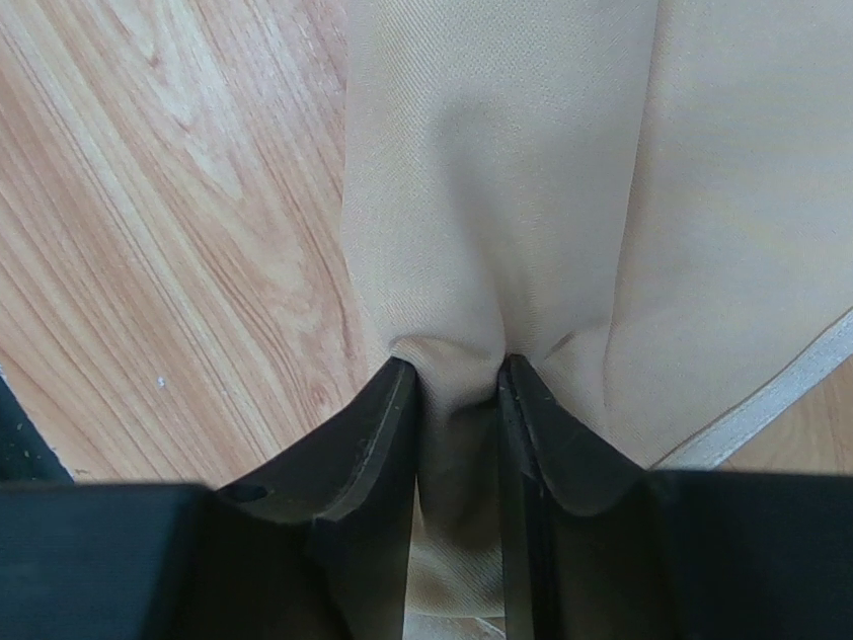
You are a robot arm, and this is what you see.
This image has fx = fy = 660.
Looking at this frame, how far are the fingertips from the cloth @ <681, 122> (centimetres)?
About 7.6 centimetres.
